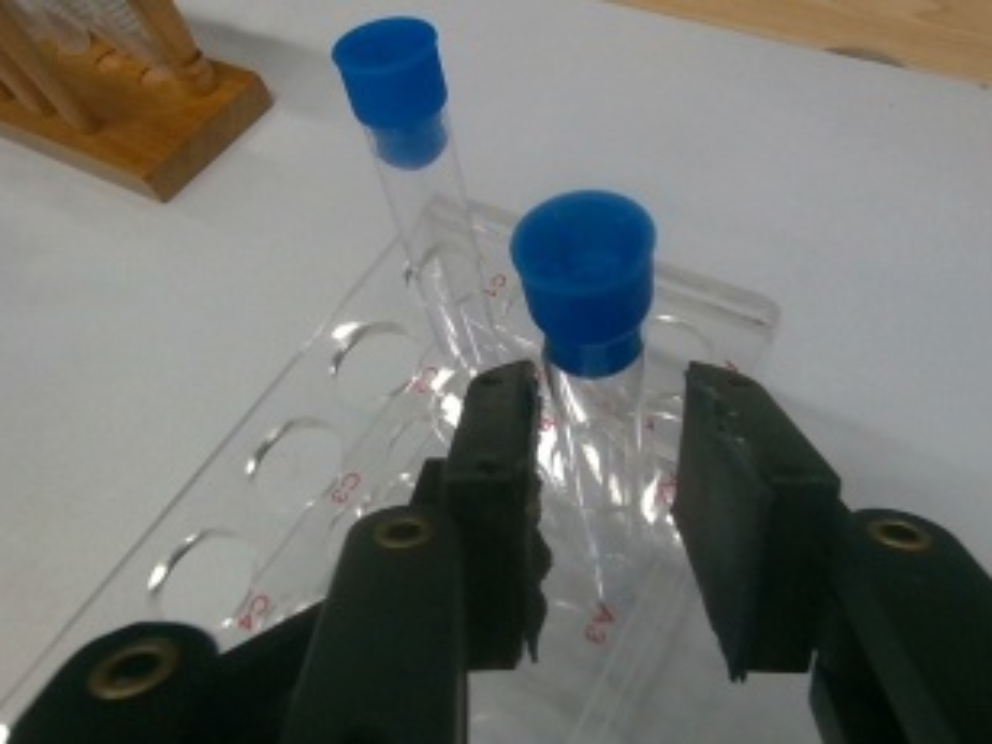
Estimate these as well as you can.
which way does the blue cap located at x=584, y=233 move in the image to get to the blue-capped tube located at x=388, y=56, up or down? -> up
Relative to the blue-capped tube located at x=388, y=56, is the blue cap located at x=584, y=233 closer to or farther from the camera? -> closer
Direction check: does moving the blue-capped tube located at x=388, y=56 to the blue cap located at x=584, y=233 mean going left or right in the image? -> right
